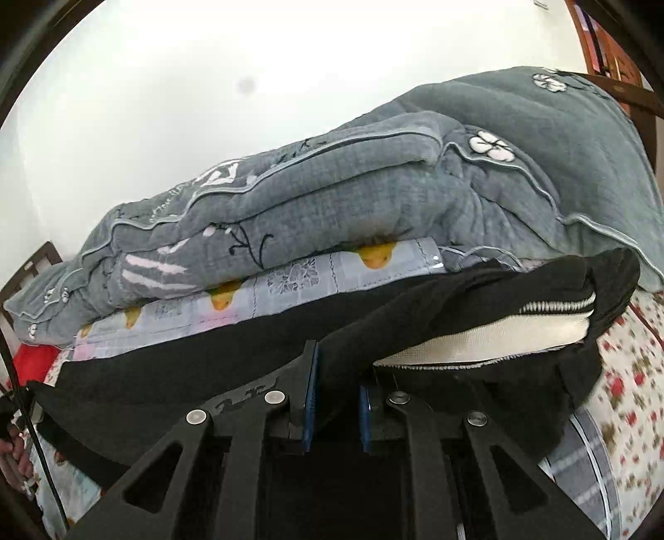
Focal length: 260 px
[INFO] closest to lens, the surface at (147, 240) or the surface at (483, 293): The surface at (483, 293).
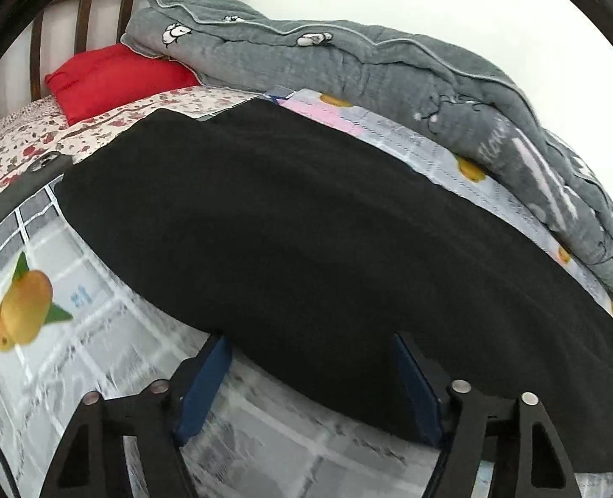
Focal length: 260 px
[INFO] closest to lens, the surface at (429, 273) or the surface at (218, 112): The surface at (429, 273).
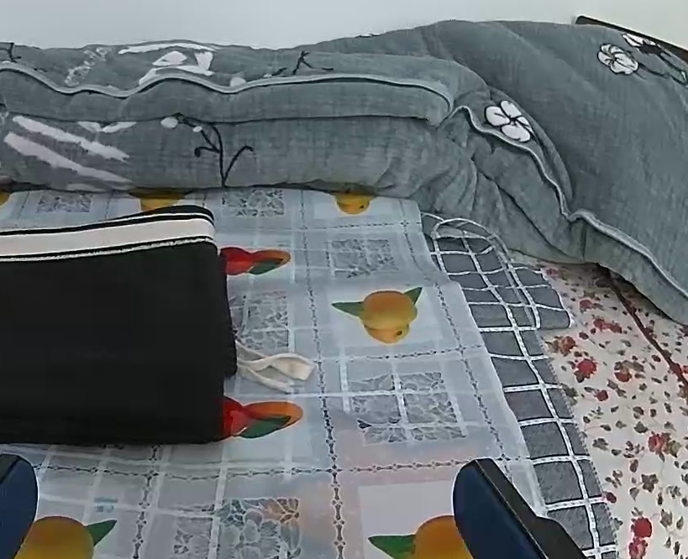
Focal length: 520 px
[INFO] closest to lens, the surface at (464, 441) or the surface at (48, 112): The surface at (464, 441).
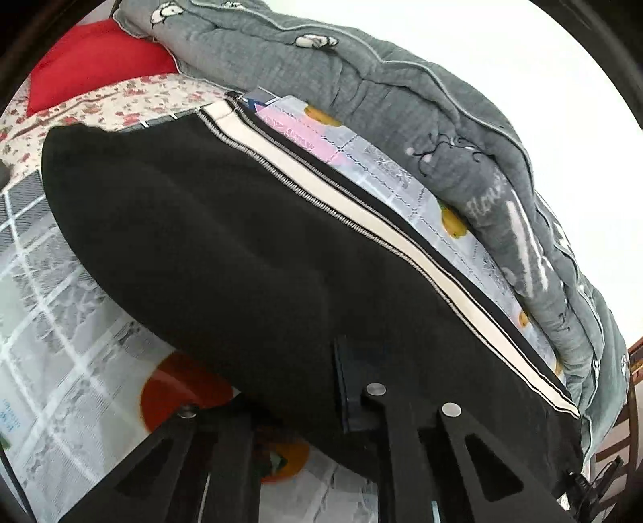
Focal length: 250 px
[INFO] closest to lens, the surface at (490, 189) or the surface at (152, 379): The surface at (152, 379).
